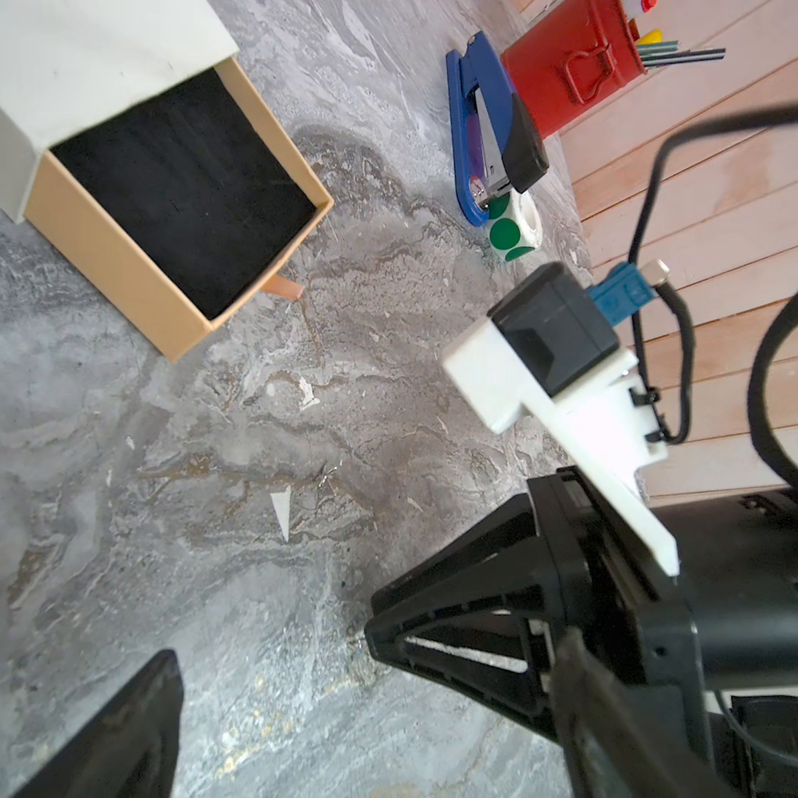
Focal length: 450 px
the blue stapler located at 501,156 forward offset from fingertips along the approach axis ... 12 in
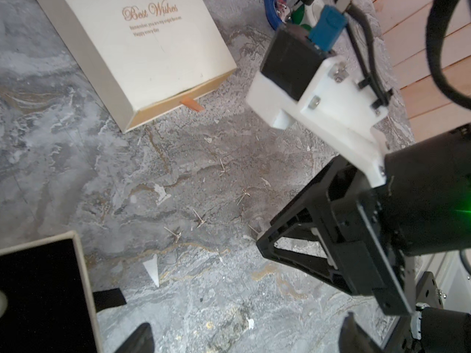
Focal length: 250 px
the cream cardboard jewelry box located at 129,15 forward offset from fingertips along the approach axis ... 4 in
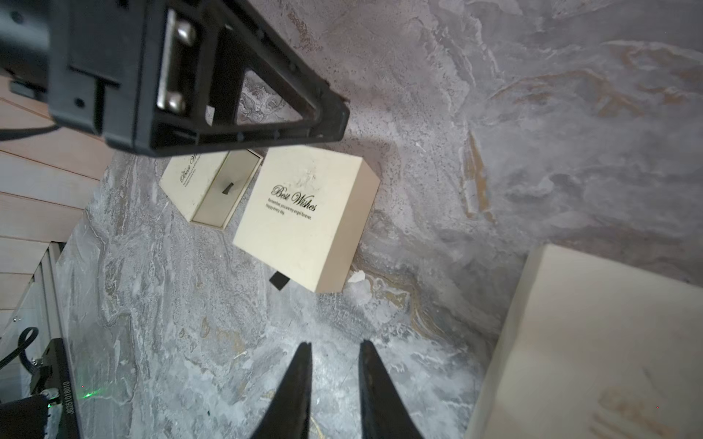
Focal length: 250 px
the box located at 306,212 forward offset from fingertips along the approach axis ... 3 in
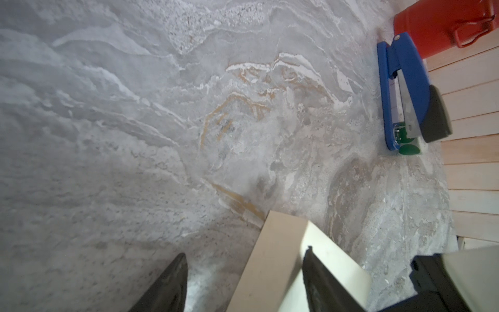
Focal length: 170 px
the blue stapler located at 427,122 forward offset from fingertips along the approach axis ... 6 in
